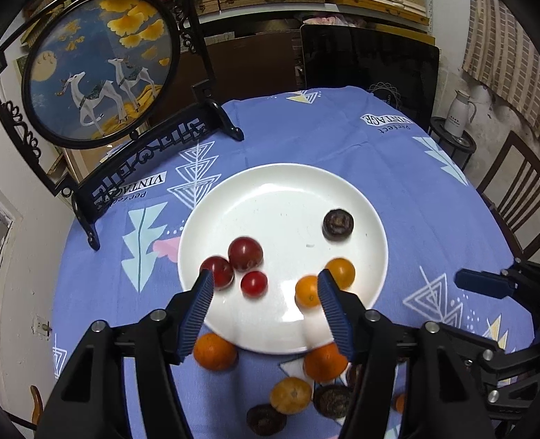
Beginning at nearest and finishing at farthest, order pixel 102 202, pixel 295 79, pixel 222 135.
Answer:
pixel 102 202 < pixel 222 135 < pixel 295 79

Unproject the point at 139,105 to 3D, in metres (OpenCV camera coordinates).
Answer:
(-0.238, -0.211, 0.300)

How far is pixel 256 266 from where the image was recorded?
0.799 ft

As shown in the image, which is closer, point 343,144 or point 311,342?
point 311,342

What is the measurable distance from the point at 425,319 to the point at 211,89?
0.548 metres

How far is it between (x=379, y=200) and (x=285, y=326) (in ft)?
0.751

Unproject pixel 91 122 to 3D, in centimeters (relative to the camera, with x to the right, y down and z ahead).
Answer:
(-31.0, -17.1, 24.9)

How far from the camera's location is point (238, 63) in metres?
0.859

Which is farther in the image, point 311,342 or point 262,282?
point 262,282

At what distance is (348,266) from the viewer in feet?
0.698

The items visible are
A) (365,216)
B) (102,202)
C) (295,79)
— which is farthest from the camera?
(295,79)

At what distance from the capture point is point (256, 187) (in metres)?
0.320

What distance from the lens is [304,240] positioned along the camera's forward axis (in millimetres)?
274

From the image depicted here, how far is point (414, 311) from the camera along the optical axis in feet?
0.669

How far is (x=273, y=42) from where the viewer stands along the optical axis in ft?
2.629

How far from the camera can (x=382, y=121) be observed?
42.0cm

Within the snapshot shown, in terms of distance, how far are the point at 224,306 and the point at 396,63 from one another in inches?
61.69

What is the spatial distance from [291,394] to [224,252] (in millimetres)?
190

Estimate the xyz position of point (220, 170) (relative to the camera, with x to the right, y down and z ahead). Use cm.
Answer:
(-9.1, -9.1, 38.4)

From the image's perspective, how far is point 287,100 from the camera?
1.715 feet

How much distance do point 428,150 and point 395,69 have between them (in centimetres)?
112.9

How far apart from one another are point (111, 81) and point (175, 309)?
1.276 feet

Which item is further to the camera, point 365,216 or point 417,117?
point 417,117
